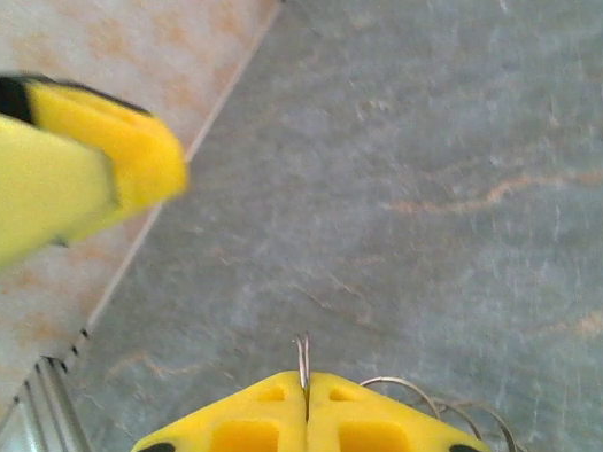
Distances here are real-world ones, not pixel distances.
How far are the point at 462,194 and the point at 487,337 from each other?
114 mm

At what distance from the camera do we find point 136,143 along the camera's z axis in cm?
14.4

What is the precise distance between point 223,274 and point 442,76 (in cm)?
30.3

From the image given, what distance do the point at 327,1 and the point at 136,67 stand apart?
295 millimetres

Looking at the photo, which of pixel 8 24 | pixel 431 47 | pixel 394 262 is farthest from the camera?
pixel 8 24

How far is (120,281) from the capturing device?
648mm

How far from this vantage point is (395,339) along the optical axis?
1.104 ft

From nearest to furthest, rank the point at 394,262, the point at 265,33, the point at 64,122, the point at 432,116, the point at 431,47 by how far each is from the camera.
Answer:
the point at 64,122 → the point at 394,262 → the point at 432,116 → the point at 431,47 → the point at 265,33

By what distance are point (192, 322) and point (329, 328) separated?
18.9 centimetres

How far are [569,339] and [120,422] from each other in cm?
46.7

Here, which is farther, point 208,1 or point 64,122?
point 208,1

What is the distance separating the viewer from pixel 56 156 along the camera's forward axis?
4.15 inches

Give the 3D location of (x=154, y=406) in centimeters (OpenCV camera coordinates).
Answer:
(-15.8, 19.4, 48.3)

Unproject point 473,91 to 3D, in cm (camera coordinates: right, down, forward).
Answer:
(14.9, -11.7, 38.3)

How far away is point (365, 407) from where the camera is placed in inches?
2.91

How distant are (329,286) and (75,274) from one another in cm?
48.6

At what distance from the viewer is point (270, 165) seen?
20.70 inches

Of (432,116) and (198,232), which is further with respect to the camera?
(198,232)

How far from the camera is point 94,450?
520mm

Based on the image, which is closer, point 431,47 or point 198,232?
point 431,47

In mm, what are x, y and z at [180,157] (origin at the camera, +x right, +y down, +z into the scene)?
(-38, -22, 144)

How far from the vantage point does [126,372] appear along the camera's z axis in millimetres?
541

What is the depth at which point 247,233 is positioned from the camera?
1.647 ft
